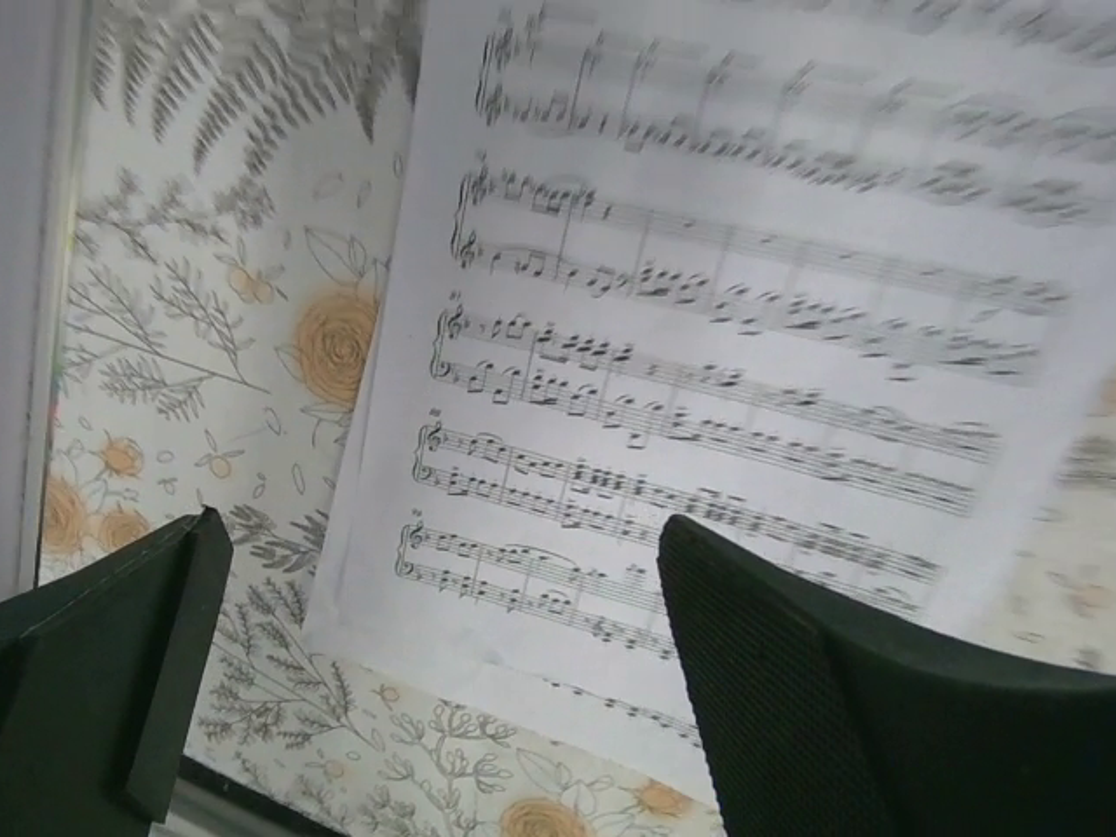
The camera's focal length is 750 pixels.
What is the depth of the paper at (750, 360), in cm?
22.4
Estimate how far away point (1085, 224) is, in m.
0.198
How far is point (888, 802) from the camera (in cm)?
7.1
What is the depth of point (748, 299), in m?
0.228
